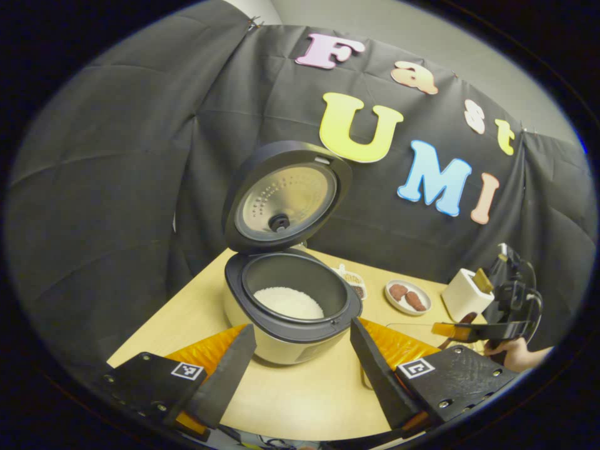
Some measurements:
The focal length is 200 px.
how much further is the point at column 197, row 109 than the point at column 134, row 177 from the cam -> The point at column 197, row 109 sits 17.8 centimetres further back.
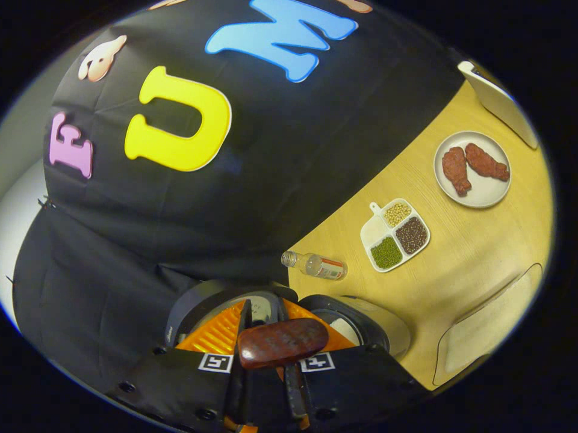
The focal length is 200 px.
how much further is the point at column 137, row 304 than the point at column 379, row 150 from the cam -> The point at column 137, row 304 sits 12.2 centimetres further back.
